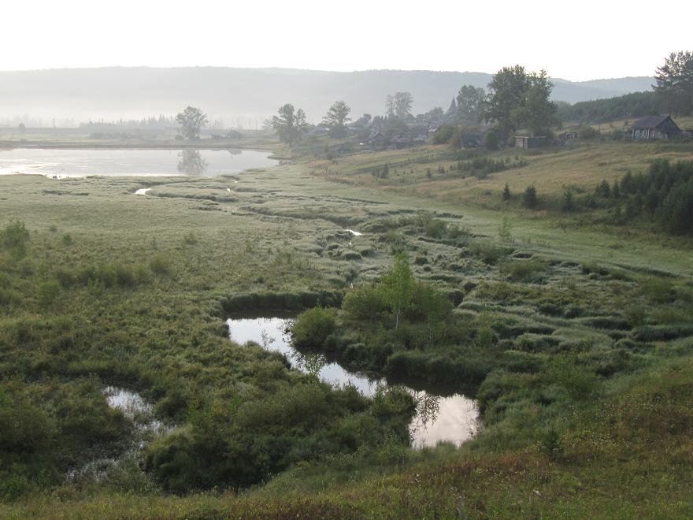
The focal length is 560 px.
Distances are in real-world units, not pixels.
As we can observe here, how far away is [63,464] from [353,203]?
47.8 meters

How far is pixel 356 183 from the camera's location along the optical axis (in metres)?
76.4

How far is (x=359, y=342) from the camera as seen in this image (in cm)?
2330

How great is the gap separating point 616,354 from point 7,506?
64.8 feet

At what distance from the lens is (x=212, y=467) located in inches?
582

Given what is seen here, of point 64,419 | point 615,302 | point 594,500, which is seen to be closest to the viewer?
point 594,500

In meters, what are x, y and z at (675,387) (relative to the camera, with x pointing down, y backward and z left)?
(3.86, -16.94, -9.99)

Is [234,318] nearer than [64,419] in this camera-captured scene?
No

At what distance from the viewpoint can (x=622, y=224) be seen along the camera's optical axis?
1722 inches

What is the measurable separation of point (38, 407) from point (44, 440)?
170 centimetres

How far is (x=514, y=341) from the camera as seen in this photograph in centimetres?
2303

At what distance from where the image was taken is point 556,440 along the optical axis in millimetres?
13742

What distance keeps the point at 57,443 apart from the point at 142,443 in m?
2.21

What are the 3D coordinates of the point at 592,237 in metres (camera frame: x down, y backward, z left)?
(-1.67, -41.38, -18.26)

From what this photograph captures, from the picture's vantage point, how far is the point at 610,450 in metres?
13.7

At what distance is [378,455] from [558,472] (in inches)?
181

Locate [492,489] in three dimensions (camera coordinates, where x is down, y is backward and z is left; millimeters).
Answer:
(4828, -11727, -3073)

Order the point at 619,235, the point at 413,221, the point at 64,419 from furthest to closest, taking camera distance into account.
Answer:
the point at 413,221, the point at 619,235, the point at 64,419

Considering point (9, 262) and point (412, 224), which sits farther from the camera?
point (412, 224)

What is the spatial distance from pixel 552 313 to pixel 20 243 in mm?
30468

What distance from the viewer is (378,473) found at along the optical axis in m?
13.8

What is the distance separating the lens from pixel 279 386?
1906 cm

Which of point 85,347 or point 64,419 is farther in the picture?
point 85,347
